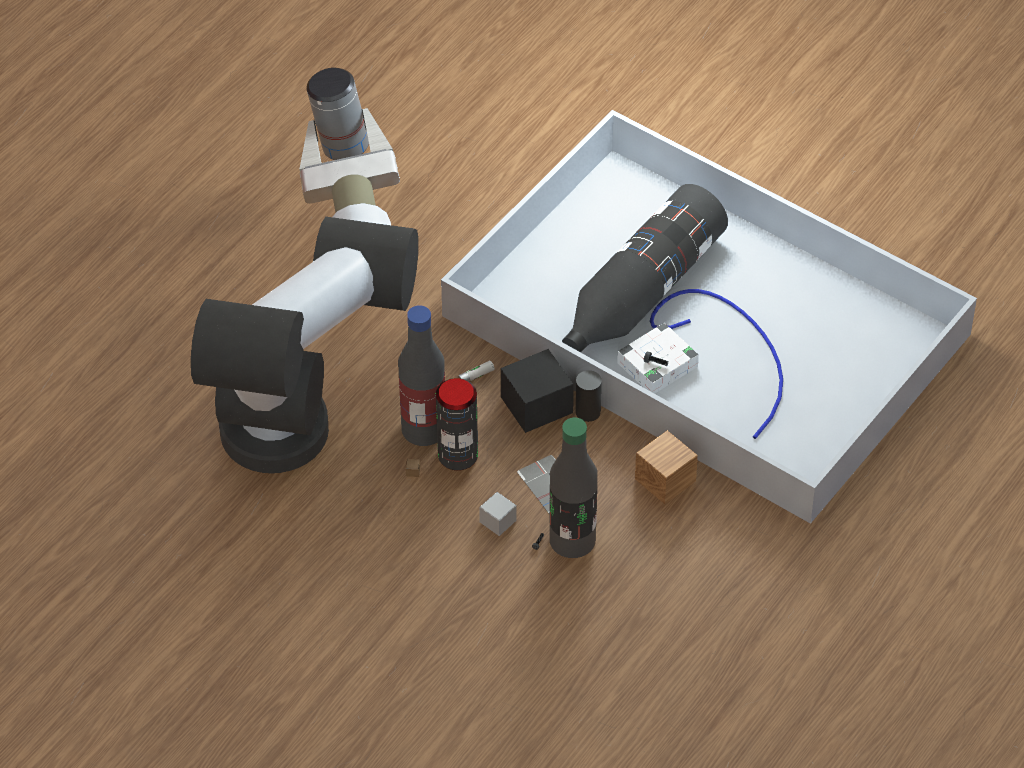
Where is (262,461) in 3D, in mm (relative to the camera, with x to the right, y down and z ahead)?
(-326, 101, 3947)

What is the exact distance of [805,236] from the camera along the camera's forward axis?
13.751 ft

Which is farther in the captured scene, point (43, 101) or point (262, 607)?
point (43, 101)

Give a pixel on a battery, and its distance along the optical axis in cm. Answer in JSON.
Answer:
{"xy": [477, 371], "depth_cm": 406.2}

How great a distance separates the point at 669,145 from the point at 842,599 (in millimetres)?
762

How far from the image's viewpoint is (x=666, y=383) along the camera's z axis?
405.2 cm

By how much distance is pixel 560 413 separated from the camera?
158.19 inches

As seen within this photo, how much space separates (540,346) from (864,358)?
1.448 feet

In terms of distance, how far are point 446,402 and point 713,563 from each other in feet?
1.31

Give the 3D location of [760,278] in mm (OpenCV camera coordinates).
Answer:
(344, -146, 4181)

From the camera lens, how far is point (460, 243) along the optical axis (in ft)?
13.88

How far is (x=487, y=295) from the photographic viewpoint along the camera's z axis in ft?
13.66

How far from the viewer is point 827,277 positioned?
418.1 cm

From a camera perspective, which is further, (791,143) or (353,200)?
(791,143)

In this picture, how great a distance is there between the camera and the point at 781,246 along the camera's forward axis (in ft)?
13.84

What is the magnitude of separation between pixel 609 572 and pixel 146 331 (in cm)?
74.6

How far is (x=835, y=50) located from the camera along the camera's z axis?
4.47 metres
